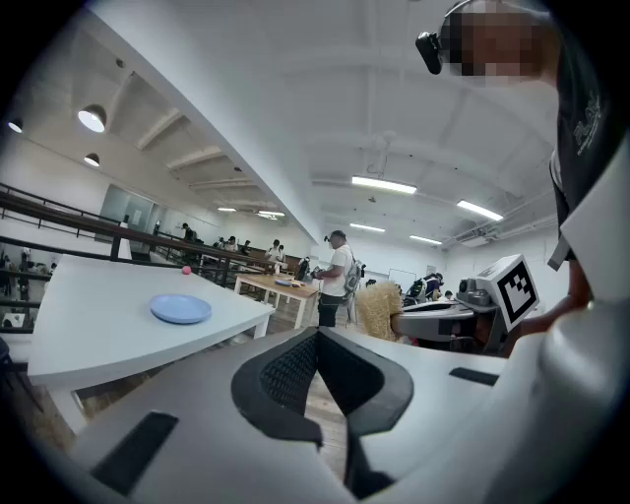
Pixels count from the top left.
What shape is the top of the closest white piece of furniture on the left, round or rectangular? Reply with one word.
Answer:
Rectangular
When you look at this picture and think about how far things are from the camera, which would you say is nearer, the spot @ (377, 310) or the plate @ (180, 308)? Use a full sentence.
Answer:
Comparing the spot @ (377, 310) with the plate @ (180, 308), the nearer to the camera is the spot @ (377, 310).
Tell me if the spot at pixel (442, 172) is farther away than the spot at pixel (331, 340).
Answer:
yes
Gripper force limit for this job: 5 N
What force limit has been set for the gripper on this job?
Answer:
The gripper force limit for this job is 5 N.
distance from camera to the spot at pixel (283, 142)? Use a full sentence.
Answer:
Along the camera's viewing axis, the spot at pixel (283, 142) is 2.24 metres out.
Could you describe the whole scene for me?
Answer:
This is a large, bright indoor space with a white ceiling and long ceiling lights, where several people are standing or working in the background. A white table on the left holds a plate and a small reddish object, and a dark railing runs behind it. Black gripper jaws are in the foreground, and a person in a dark shirt is close by on the right.
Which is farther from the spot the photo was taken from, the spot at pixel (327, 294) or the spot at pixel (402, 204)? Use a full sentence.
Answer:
From the camera's viewpoint, the farther of the spot at pixel (327, 294) and the spot at pixel (402, 204) is the spot at pixel (402, 204).
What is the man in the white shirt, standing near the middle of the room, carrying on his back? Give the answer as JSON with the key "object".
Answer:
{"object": "backpack"}
